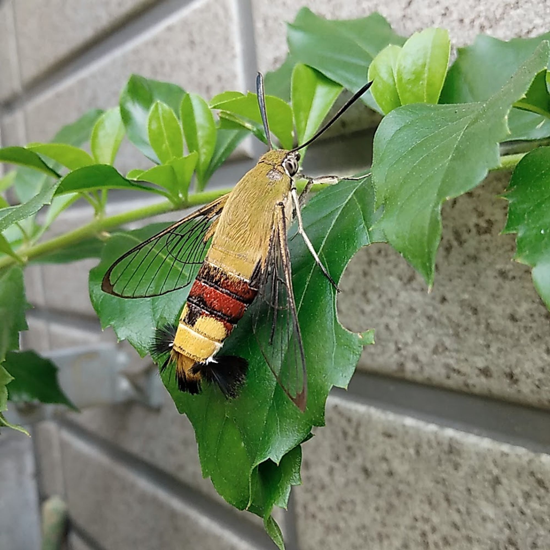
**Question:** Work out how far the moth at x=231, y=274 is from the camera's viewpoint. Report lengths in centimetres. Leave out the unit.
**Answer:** 11.3

